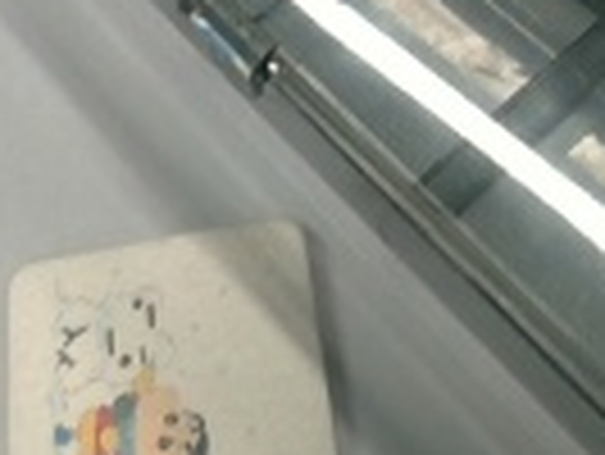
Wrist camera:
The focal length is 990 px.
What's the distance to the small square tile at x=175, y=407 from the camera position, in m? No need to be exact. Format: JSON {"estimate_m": 0.18}
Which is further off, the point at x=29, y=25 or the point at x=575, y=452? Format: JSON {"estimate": "point at x=29, y=25"}
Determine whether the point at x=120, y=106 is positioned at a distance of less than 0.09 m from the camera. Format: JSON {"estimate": false}
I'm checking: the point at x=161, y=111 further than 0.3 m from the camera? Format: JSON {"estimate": false}
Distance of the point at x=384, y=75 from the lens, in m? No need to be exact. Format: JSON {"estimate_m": 0.20}
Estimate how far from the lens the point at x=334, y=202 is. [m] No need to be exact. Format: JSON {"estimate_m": 0.19}
